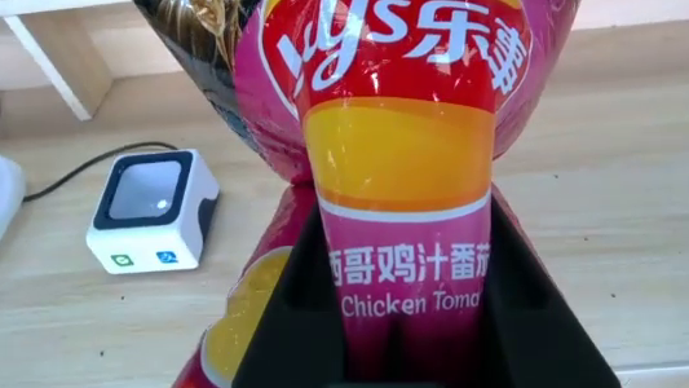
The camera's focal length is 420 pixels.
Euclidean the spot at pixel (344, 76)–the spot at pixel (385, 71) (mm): 7
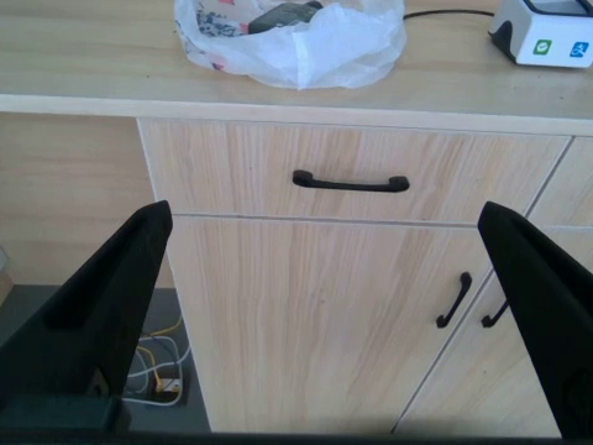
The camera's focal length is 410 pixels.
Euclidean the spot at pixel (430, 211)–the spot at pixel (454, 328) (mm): 276
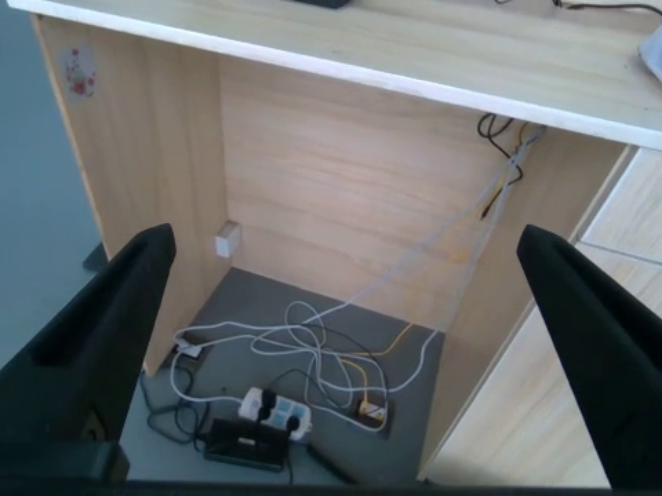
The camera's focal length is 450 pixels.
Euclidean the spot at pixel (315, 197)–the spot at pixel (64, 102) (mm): 658
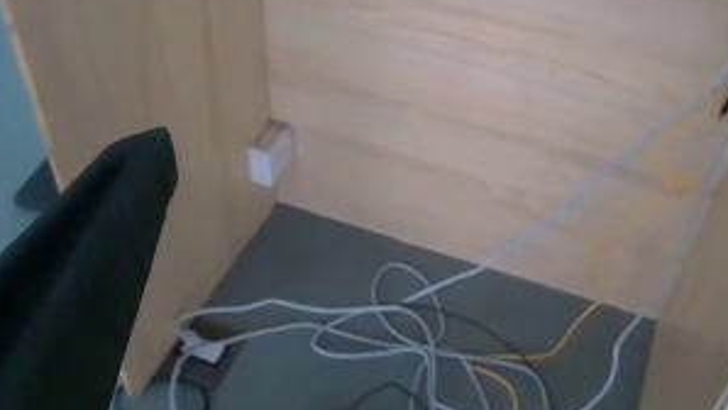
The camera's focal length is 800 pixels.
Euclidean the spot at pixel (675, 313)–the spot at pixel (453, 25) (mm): 531
